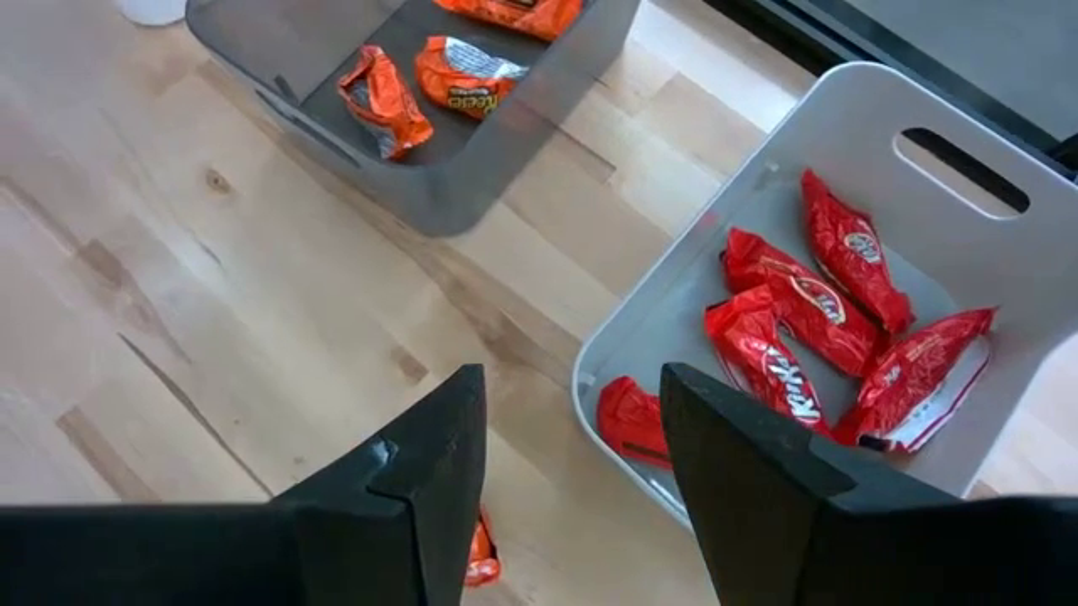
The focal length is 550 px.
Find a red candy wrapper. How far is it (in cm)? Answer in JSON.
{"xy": [844, 238], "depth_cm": 26.0}
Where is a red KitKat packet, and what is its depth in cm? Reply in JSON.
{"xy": [829, 325], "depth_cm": 24.8}
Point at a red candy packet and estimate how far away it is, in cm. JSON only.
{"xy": [630, 423], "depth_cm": 23.3}
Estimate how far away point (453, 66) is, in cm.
28.8
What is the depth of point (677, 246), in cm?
19.9
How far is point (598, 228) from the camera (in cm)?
28.4
